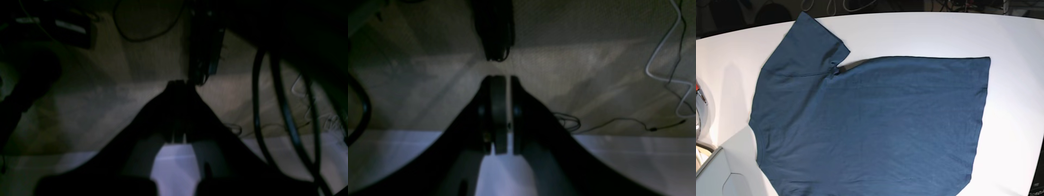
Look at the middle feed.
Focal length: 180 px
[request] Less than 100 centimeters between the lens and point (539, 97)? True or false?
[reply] true
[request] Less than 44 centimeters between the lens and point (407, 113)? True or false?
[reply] false
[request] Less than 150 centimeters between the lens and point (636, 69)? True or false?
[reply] true
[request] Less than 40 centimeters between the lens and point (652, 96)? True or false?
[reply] false
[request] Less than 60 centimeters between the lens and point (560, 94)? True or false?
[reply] false
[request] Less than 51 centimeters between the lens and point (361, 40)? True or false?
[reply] false
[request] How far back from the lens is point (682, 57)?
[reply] ~67.4 centimeters
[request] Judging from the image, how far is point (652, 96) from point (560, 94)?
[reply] ~38.3 centimeters
